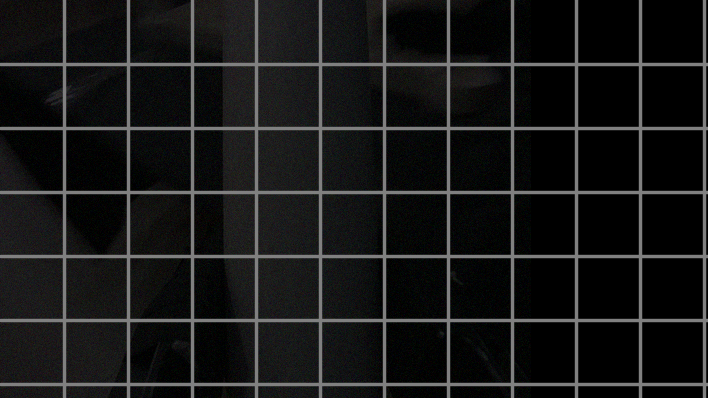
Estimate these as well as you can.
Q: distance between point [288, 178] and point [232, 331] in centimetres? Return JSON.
{"value_cm": 3.6}
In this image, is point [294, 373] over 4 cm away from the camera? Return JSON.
{"value": true}
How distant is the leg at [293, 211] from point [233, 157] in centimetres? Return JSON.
{"value_cm": 2.0}
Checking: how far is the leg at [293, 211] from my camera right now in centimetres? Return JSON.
{"value_cm": 7.3}
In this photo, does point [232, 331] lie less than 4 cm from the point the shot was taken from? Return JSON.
{"value": false}
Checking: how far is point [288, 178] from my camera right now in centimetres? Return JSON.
{"value_cm": 7.4}
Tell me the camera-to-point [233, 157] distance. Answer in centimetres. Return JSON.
{"value_cm": 8.2}
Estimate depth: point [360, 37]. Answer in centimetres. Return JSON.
{"value_cm": 8.2}
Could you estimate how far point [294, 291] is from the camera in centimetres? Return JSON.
{"value_cm": 7.0}
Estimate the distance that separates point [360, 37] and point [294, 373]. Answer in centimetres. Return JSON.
{"value_cm": 7.6}
